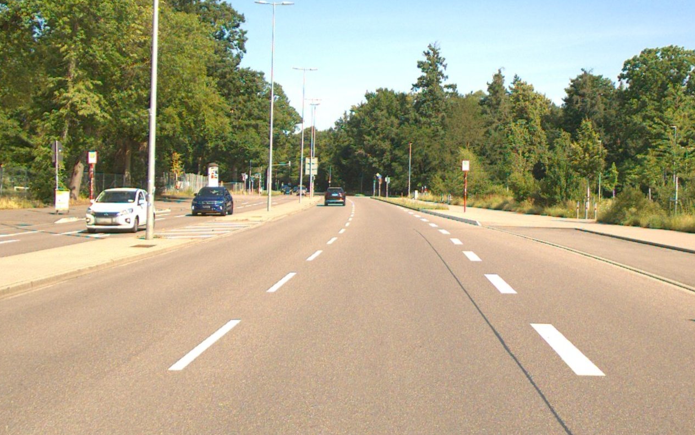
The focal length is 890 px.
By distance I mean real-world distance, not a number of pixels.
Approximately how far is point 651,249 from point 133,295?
561 inches

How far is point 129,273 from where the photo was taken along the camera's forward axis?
16148mm

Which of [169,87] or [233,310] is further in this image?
[169,87]

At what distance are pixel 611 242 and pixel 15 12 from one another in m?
29.3

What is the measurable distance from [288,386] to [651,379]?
9.57 feet

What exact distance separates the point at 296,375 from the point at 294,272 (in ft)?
28.3

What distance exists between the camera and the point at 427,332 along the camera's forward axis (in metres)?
9.39

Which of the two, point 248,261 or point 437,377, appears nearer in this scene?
point 437,377

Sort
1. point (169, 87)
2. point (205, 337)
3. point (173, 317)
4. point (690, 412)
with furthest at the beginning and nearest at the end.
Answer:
point (169, 87)
point (173, 317)
point (205, 337)
point (690, 412)

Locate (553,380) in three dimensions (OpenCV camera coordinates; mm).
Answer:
(1631, 1234, 6964)

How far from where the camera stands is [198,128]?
74075 millimetres

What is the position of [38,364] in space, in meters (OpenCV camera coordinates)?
(-2.63, 1.20, 7.93)

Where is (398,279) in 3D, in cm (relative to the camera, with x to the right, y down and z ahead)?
(85, 99, 1485)

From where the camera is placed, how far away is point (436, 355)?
8.01m

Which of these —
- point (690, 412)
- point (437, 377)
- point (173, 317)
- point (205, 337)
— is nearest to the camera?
point (690, 412)

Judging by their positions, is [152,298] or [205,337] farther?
[152,298]

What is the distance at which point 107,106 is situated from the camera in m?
57.8

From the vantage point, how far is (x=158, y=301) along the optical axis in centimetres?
1216

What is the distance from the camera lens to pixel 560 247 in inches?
908

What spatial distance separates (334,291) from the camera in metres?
13.2

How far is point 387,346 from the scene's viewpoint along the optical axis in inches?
339

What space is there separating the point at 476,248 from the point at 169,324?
43.0 feet

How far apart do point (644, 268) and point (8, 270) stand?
11519 millimetres
